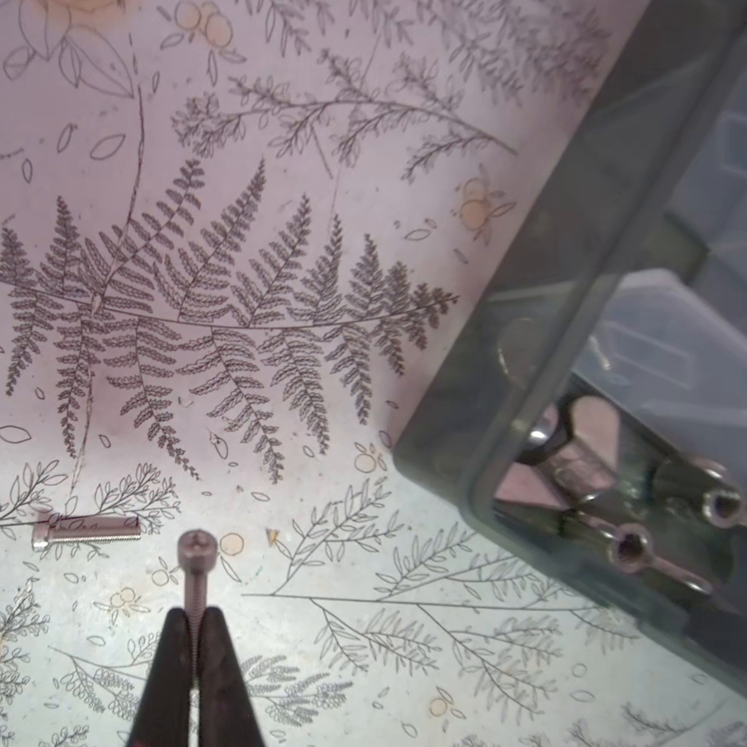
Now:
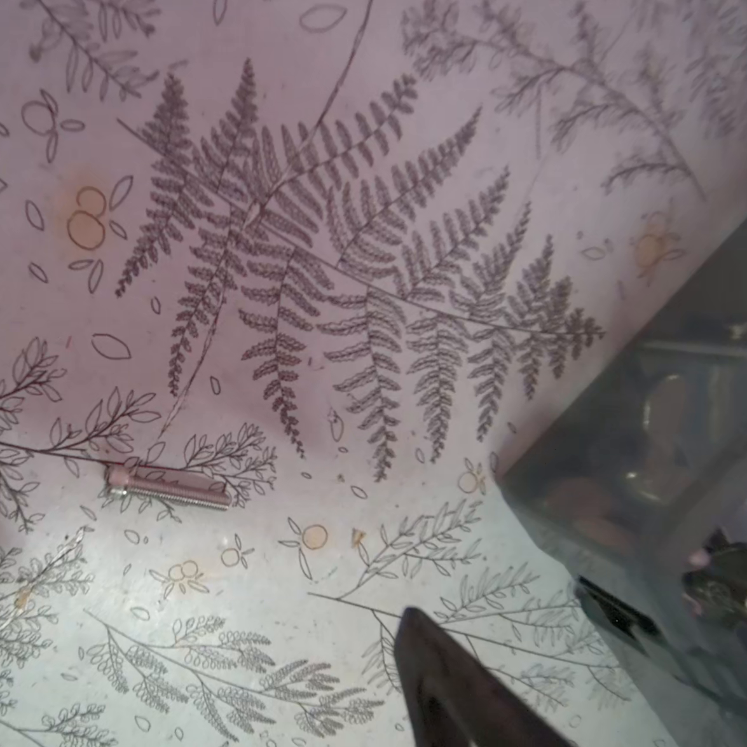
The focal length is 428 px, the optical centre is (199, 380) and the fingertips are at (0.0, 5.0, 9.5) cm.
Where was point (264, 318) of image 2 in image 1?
[129, 377]
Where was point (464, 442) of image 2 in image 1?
[348, 429]
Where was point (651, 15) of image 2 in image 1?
[397, 32]
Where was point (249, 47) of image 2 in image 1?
[57, 188]
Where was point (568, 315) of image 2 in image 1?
[412, 293]
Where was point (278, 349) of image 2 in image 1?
[149, 398]
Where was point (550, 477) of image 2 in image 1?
[436, 438]
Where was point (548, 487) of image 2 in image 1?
[436, 448]
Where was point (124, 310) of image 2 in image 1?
[16, 404]
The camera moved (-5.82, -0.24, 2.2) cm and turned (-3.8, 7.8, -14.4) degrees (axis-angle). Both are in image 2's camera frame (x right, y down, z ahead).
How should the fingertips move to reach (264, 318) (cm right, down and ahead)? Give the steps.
Match in image 1: (129, 377)
Lens distortion: small
Corrected for the turn = (129, 377) rotated by (3.8, -7.8, 14.4) degrees = (74, 323)
Shift in x = 74 - 264 = -190 px
Pixels from centre = 74 - 199 = -125 px
Depth = (focal length × move right - pixels from centre × move ahead) / shift = (428 × (-5.82) - (-125) × 2.2) / (-190) = (-2490.96 - (-275)) / (-190) = -2215.96 / (-190) = 11.7 cm
Right of the camera = (x - centre x) × depth / focal length = (264 - 199) × 11.7 / 428 = 1.8 cm
Down from the camera = (y - centre y) × depth / focal length = (318 - 380) × 11.7 / 428 = -1.7 cm
From the fingertips = (right, down, depth) - fingertips = (1.8, -1.7, 11.7) - (0.0, 5.0, 9.5) = (1.8, -6.7, 2.2) cm
Between the fingers? no
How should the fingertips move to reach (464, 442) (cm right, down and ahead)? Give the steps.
Match in image 1: (348, 429)
Lens distortion: small
Corrected for the turn = (348, 429) rotated by (3.8, -7.8, 14.4) degrees = (272, 426)
Shift in x = 272 - 464 = -192 px
Pixels from centre = 272 - 199 = 73 px
Depth = (focal length × move right - pixels from centre × move ahead) / shift = (428 × (-5.82) - 73 × 2.2) / (-192) = (-2490.96 - 160.6) / (-192) = -2651.56 / (-192) = 13.8 cm
Right of the camera = (x - centre x) × depth / focal length = (464 - 199) × 13.8 / 428 = 8.5 cm
Down from the camera = (y - centre y) × depth / focal length = (442 - 380) × 13.8 / 428 = 2.0 cm
From the fingertips = (right, down, depth) - fingertips = (8.5, 2.0, 13.8) - (0.0, 5.0, 9.5) = (8.5, -3.0, 4.3) cm
Between the fingers? no
